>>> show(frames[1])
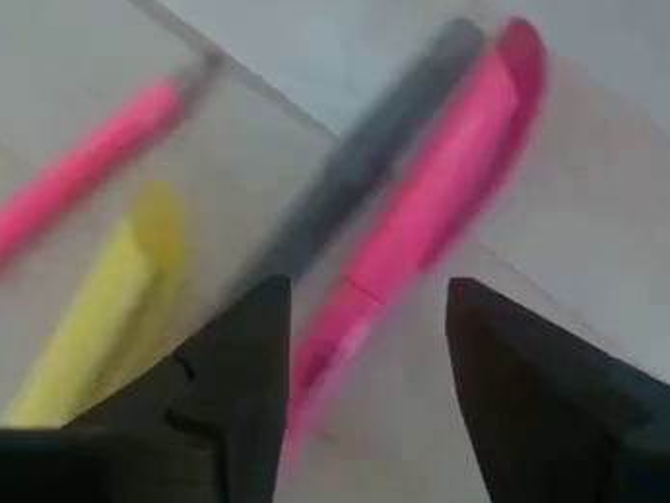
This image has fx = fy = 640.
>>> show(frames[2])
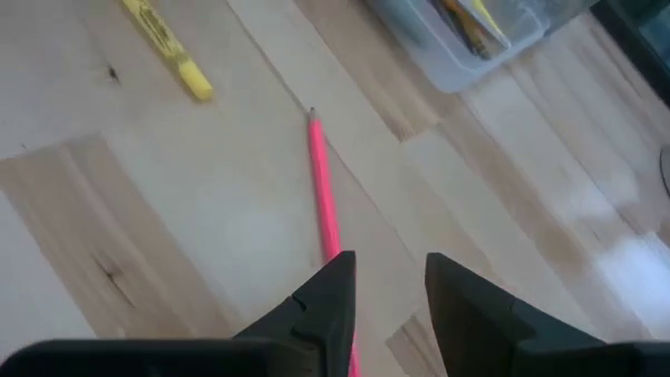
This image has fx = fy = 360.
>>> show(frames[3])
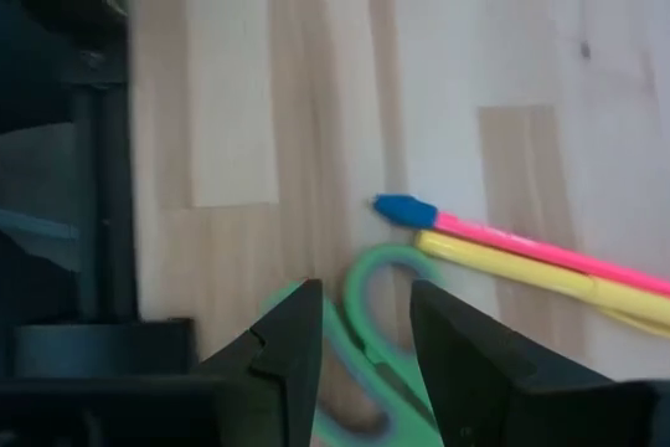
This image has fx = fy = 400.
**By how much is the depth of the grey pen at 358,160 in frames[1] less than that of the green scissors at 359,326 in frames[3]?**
28 mm

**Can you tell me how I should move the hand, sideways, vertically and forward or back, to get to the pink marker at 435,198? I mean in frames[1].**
right 14 mm, up 10 mm, forward 21 mm

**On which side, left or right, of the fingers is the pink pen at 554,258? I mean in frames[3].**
right

